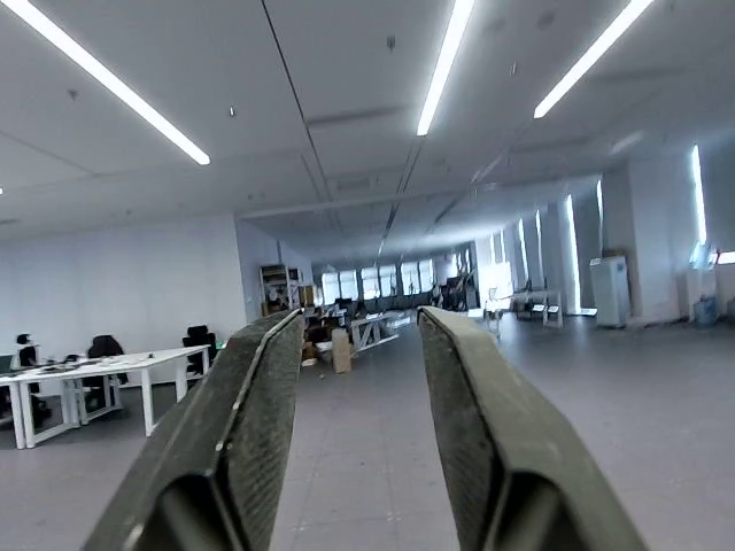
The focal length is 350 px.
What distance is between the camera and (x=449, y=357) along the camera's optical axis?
71 millimetres

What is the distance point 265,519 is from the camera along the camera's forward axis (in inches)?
2.59

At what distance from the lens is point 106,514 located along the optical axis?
1.97 inches

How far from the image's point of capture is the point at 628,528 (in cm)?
5.0

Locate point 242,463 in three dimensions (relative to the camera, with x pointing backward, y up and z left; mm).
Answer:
(-58, -27, 20)

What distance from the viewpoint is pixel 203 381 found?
66 mm

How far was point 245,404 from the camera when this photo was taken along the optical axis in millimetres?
61

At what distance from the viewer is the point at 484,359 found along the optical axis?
67 millimetres

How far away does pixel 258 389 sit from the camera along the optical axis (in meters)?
0.07

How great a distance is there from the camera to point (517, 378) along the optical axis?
65 millimetres
